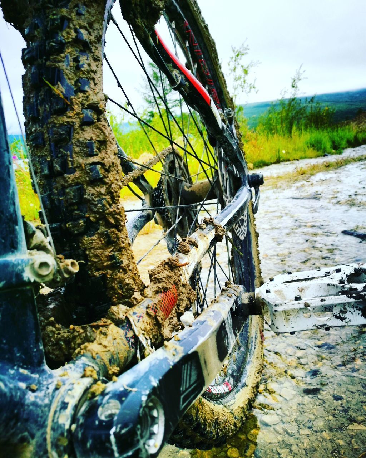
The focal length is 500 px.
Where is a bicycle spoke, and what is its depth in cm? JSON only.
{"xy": [162, 99], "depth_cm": 60.5}
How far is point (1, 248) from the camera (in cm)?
36.8
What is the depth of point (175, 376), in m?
0.396
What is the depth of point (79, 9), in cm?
45.5
